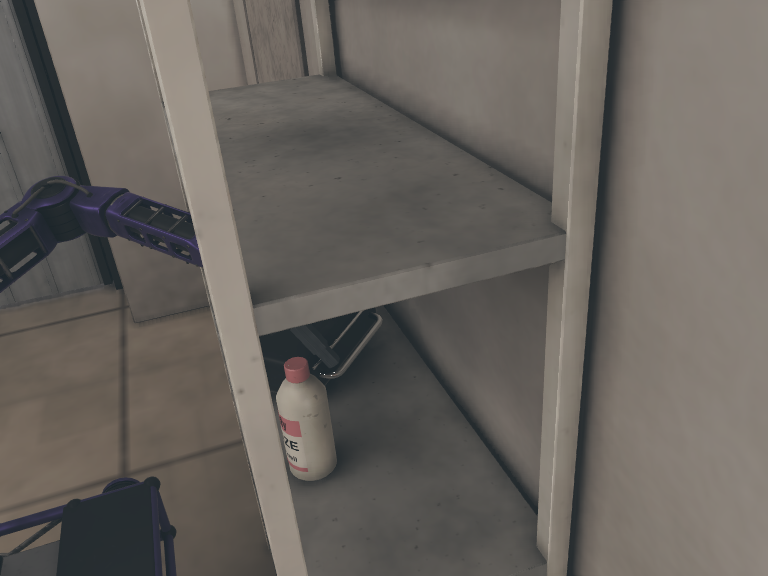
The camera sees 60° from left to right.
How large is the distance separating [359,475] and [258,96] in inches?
27.60

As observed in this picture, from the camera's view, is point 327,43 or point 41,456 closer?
point 327,43

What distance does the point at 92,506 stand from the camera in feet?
4.27

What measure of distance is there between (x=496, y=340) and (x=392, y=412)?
0.27m

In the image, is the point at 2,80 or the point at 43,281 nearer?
the point at 2,80

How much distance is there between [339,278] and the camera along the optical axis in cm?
55.9

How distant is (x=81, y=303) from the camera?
127.54 inches

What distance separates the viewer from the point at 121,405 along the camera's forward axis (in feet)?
8.18

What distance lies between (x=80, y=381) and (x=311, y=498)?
6.703 ft

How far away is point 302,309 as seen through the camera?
1.789ft

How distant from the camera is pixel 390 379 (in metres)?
1.17

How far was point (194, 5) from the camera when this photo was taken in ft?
8.33

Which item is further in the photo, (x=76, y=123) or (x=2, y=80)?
(x=2, y=80)

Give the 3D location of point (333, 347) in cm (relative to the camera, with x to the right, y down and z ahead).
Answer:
(-8.7, 10.2, 113.5)

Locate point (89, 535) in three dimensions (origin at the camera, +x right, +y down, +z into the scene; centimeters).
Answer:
(-55.3, 46.4, 123.8)

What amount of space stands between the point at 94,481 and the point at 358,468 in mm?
1513

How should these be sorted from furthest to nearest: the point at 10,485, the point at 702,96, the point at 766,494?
1. the point at 10,485
2. the point at 766,494
3. the point at 702,96

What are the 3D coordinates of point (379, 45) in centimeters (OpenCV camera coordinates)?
(-0.7, -40.0, 108.7)

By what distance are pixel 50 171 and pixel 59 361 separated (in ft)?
2.94

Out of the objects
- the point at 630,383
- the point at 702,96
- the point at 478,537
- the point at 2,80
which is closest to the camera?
the point at 702,96

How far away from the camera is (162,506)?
138.2 cm

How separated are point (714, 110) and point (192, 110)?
361 millimetres

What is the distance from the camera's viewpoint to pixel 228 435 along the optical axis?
2.29 m
